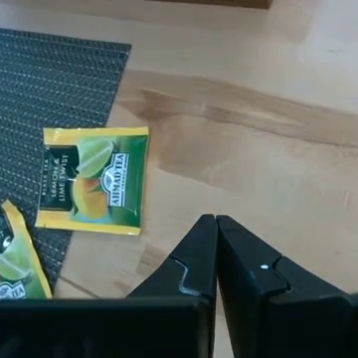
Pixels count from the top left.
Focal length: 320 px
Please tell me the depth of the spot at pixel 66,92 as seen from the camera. ~22.9 centimeters
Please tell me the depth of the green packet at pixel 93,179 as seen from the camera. ~20.9 centimeters
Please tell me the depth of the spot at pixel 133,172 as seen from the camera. ~19.8 centimeters
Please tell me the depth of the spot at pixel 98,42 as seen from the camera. ~22.5 centimeters
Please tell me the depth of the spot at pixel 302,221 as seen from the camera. ~15.9 centimeters
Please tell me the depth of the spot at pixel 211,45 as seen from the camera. ~19.2 centimeters
